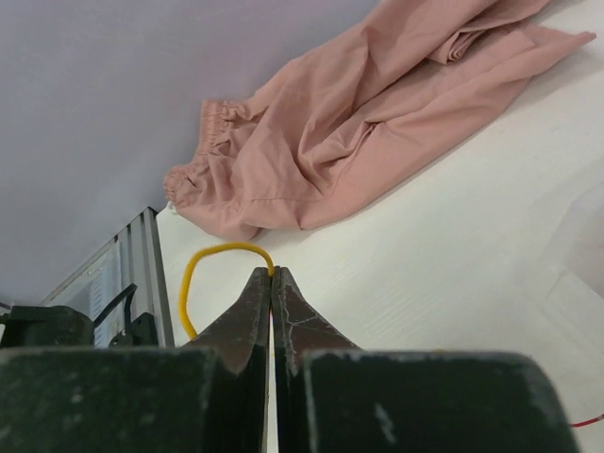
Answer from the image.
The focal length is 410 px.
**How distant is point (328, 169) from point (459, 101)? Give it in centimeters. A rough figure will do. Reply in plain English.**
Somewhere around 13 centimetres.

**How much distance separates the camera from point (459, 101)? Give it in centimeters. A rough figure will do. Reply in plain English.**
It's 35 centimetres away.

**Any idea how far point (370, 373) is from point (293, 203)? Give it in centimeters. A rough figure will do. Reply in plain English.**
The distance is about 37 centimetres.

**Estimate how far from the lens point (277, 209) is. Give it in centimeters. A rough figure will do. Reply in plain English.**
Roughly 39 centimetres from the viewpoint.

**Find the distance between point (293, 203) and the camera. Give it in centimeters. A rough figure will do. Reply in plain English.**
Its depth is about 40 centimetres.

